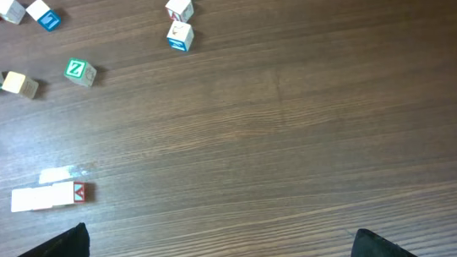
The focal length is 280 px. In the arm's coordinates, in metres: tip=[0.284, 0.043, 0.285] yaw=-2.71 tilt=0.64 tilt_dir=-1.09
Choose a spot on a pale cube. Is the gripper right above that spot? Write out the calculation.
Pale cube: at (181, 35)
Where the gripper would land: (228, 211)
Gap right in the picture ≈ -0.074 m
Gap up in the picture ≈ 0.258 m
Picture right, in the arm's axes = (cos(yaw), sin(yaw)) = (cos(-2.71), sin(-2.71)) = (-0.908, -0.418)
Picture up, in the arm's axes = (-sin(yaw), cos(yaw)) = (0.418, -0.908)
Move = gap right · picture right + gap up · picture up = -0.074 · (-0.908, -0.418) + 0.258 · (0.418, -0.908) = (0.175, -0.203) m
Target = tip + move = (0.284, 0.043) + (0.175, -0.203) = (0.459, -0.160) m
Length of the move = √(0.175² + (-0.203)²) = 0.268 m
Lined up (within 0.02 m)? 0.268 ≥ 0.02, so no
